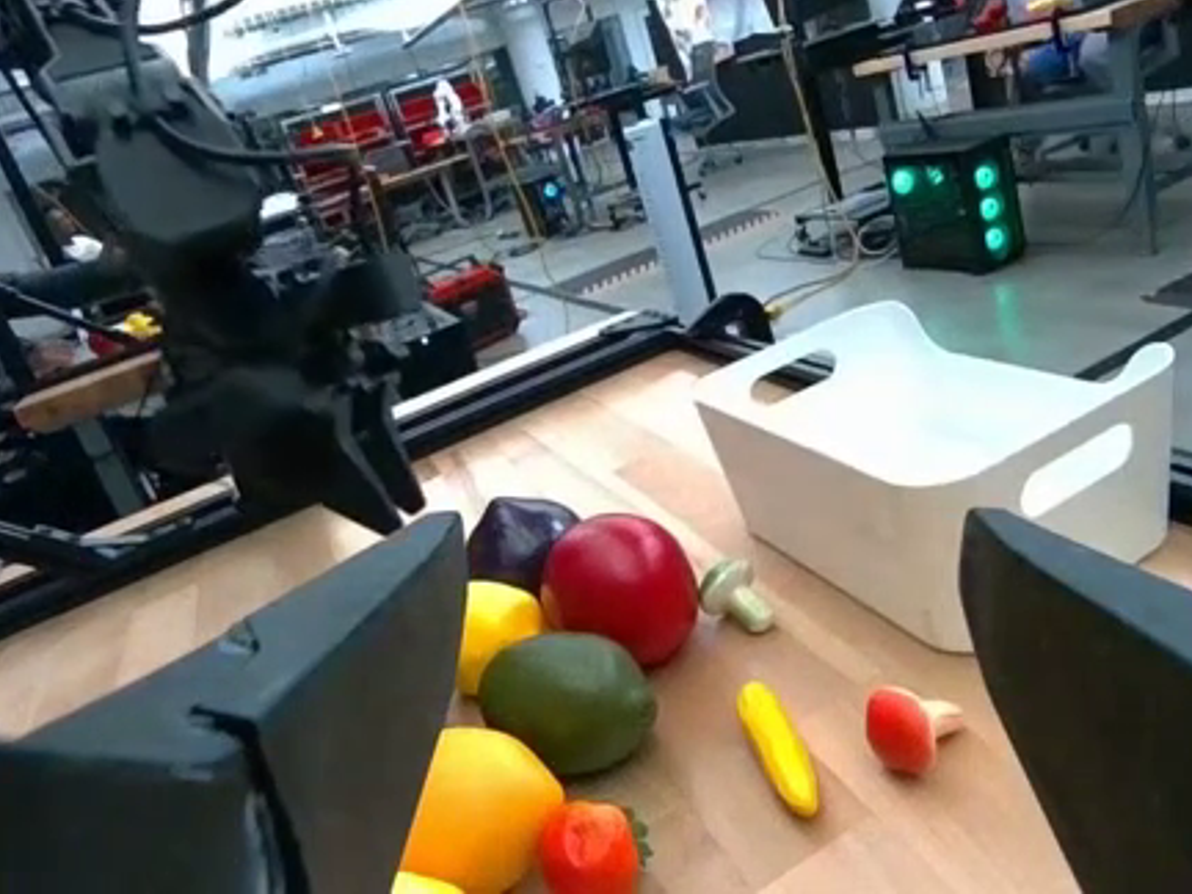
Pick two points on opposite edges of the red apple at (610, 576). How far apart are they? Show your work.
Actual size ≈ 6.8 cm
Endpoints: (554, 549), (695, 617)
Size in the image = √((695 - 554)² + (617 - 549)²) = 157 px
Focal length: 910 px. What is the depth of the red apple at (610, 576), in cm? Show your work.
Distance from the camera = focal length × actual size / size in the image = 910 × 6.8 / 157 = 39.4 cm
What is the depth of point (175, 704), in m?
0.063
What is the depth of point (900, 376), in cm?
51.3
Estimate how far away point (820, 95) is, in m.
4.333
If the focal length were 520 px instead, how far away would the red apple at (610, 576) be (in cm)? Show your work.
Distance from the camera = focal length × actual size / size in the image = 520 × 6.8 / 157 = 22.5 cm
